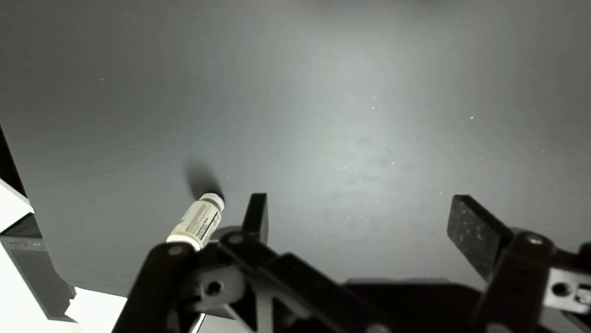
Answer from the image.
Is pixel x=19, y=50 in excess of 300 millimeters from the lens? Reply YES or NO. YES.
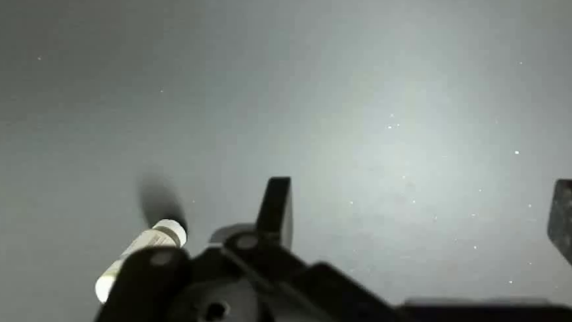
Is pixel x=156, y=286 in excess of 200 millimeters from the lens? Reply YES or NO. NO.
